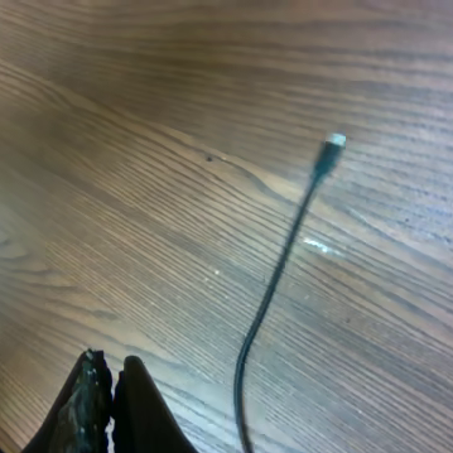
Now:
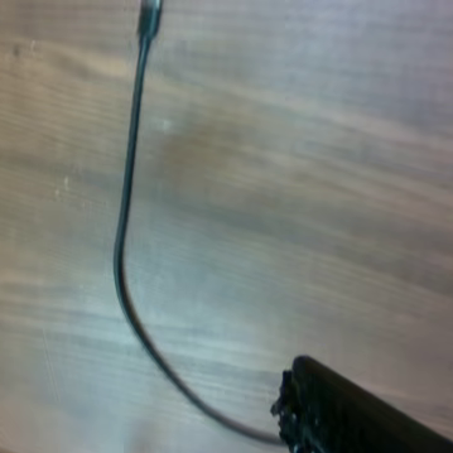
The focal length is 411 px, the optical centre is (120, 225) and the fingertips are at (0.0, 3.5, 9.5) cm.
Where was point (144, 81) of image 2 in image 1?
[308, 207]
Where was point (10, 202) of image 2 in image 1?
[161, 275]
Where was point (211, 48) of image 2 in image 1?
[384, 196]
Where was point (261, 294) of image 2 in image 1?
[382, 438]
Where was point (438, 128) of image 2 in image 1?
out of view
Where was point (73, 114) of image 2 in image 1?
[241, 218]
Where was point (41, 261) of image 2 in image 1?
[170, 335]
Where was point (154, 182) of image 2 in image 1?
[297, 295]
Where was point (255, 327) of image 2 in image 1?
out of view
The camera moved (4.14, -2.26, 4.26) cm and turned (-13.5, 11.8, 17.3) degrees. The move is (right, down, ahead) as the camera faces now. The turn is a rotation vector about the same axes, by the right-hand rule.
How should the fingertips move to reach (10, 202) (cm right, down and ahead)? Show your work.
Match in image 1: (161, 275)
Lens distortion: small
With the camera's turn undone = (161, 275) rotated by (13.5, -11.8, -17.3) degrees = (75, 177)
Parallax in x = 75 − 10 = 65 px
Pixels from centre = 75 − 120 = -45 px
Depth = (focal length × move right − pixels from centre × move ahead) ÷ parallax = (411 × 4.14 − (-45) × 4.26) ÷ 65 = (1701.54 − (-191.7)) ÷ 65 = 1893.24 ÷ 65 = 29.1 cm
Right of the camera = (x − centre x) × depth ÷ focal length = (10 − 120) × 29.1 ÷ 411 = -7.8 cm
Down from the camera = (y − centre y) × depth ÷ focal length = (202 − 225) × 29.1 ÷ 411 = -1.6 cm
From the fingertips = (right, down, depth) − fingertips = (-7.8, -1.6, 29.1) − (0.0, 3.5, 9.5) = (-7.8, -5.1, 19.6) cm
Between the fingers? no
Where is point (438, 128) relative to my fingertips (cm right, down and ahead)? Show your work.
Match in image 1: out of view, so can't triangulate
Estimated depth ≈ 21.2 cm
Right of the camera ≈ 16.7 cm
Down from the camera ≈ -5.1 cm
From the fingertips = (right, down, depth) − fingertips = (16.7, -5.1, 21.2) − (0.0, 3.5, 9.5) = (16.7, -8.6, 11.7) cm
Between the fingers? no
